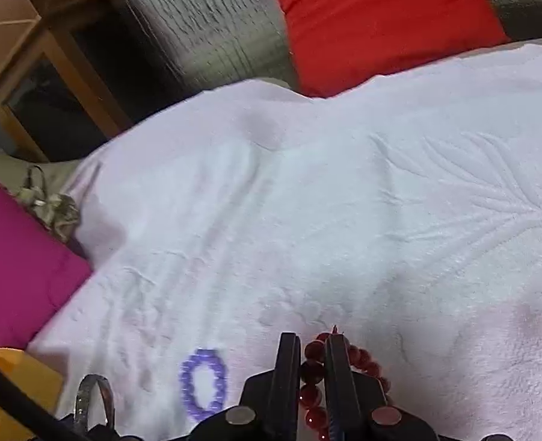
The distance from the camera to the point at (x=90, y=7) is 0.785 metres.
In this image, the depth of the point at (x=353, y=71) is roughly 0.597 metres.
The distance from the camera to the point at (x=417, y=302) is 0.211 metres.
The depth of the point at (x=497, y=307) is 0.178 metres.
